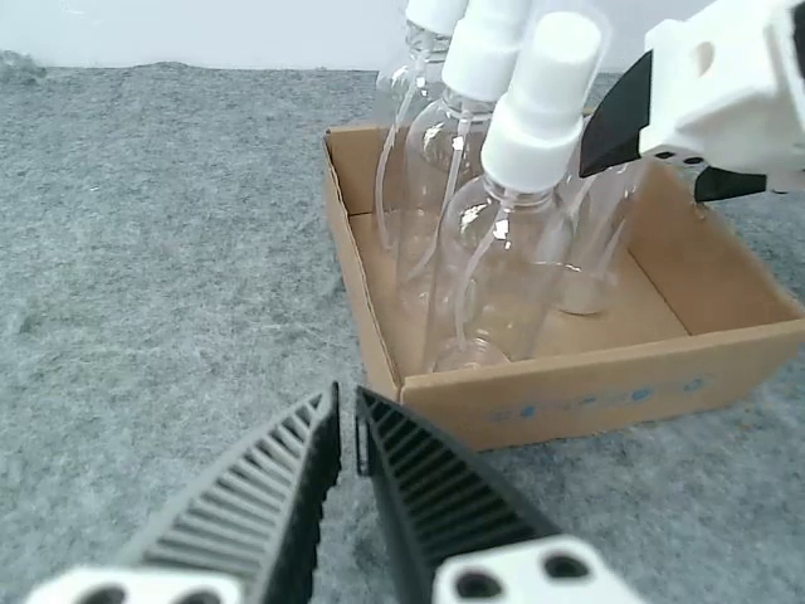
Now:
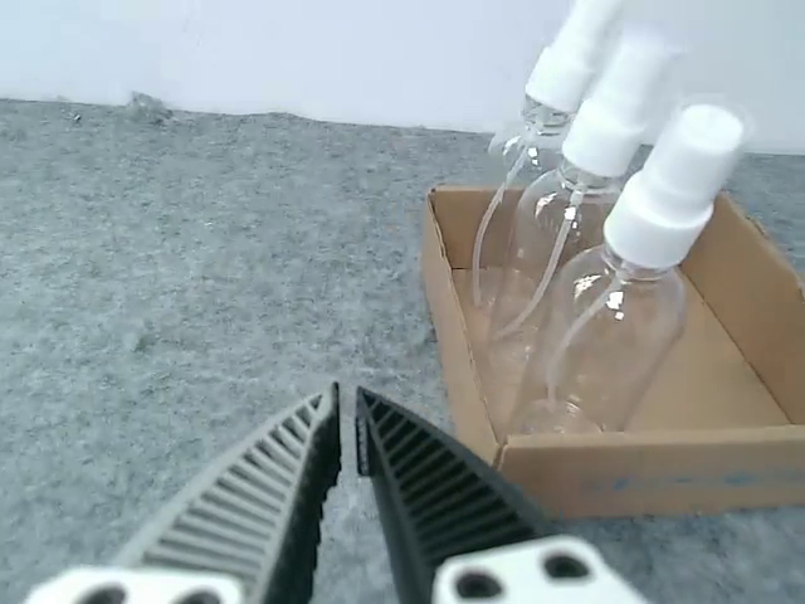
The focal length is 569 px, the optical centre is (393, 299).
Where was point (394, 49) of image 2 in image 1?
out of view
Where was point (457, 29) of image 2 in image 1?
out of view
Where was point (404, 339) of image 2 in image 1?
[313, 291]
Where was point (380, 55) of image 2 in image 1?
out of view
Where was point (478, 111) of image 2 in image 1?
[382, 47]
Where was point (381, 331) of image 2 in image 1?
[289, 285]
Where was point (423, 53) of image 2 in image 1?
out of view
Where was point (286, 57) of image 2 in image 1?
[165, 0]
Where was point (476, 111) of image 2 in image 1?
[379, 47]
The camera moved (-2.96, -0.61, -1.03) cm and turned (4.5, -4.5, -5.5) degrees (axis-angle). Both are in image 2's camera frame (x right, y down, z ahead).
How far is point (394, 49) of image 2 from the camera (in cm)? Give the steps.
Match in image 1: out of view, so can't triangulate
Estimated depth ≈ 49.8 cm
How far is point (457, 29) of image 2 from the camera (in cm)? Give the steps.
Match in image 1: out of view, so can't triangulate
Estimated depth ≈ 48.5 cm
